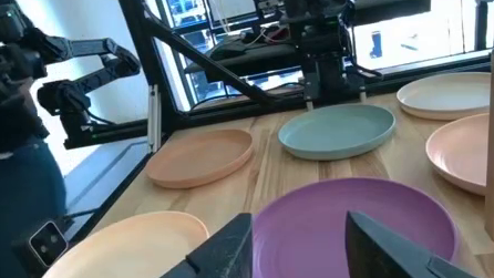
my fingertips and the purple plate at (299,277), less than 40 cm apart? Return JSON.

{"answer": true}

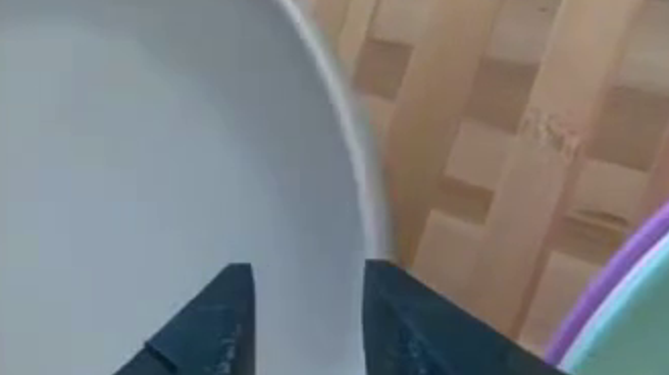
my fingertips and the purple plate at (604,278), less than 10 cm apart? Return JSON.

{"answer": true}

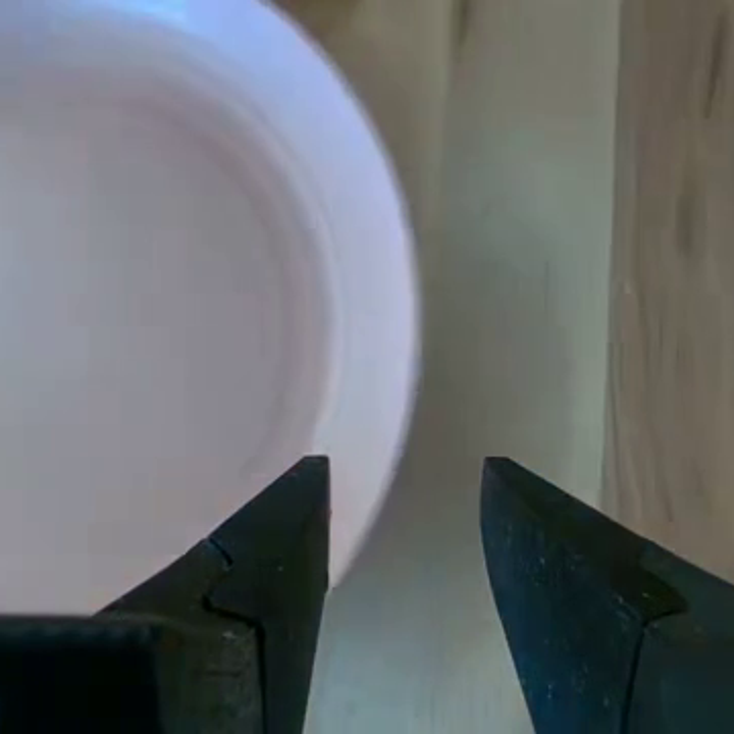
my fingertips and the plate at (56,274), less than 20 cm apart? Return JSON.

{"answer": true}

